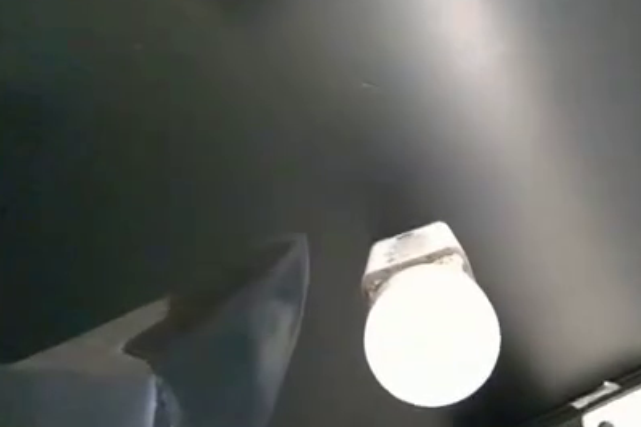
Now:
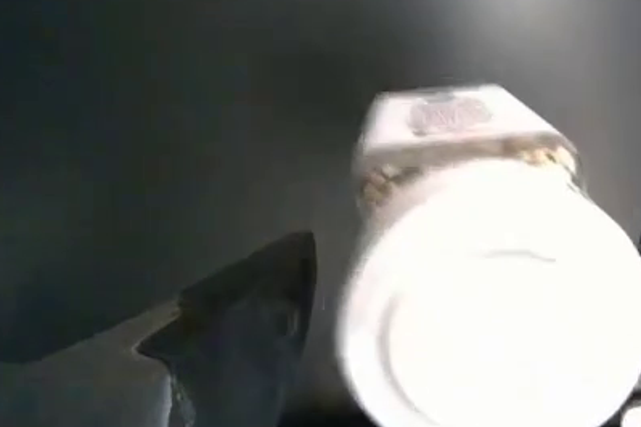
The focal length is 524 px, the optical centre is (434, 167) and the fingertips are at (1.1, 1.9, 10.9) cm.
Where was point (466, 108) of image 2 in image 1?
[416, 240]
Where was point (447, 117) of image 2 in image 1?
[404, 248]
